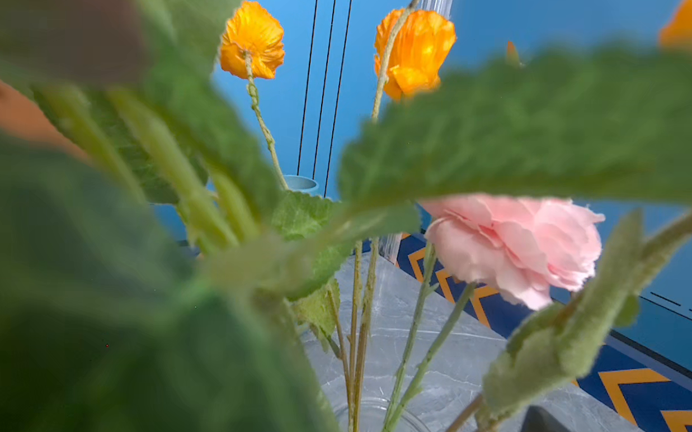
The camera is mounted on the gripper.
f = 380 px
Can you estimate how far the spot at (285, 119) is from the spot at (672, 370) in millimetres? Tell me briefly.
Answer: It comes to 688 millimetres.
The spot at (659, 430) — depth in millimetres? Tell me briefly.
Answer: About 563 millimetres from the camera.
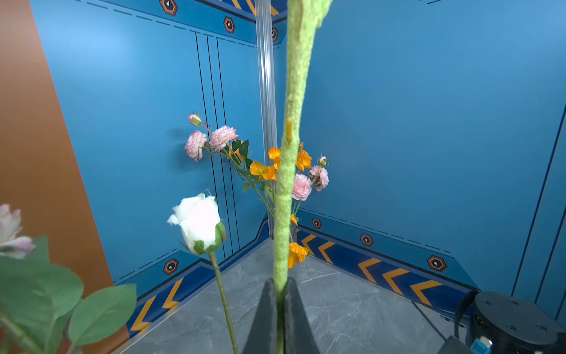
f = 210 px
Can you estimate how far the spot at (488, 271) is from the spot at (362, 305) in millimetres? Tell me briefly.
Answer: It comes to 325 millimetres.
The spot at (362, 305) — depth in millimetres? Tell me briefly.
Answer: About 614 millimetres from the camera.
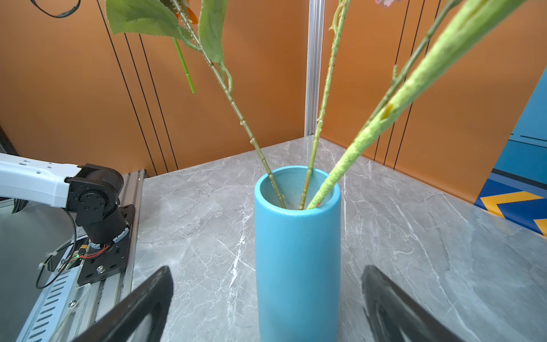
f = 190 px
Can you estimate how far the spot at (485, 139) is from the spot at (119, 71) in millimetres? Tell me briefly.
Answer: It comes to 963 millimetres.
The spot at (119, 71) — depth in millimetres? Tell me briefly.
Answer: About 565 millimetres from the camera.
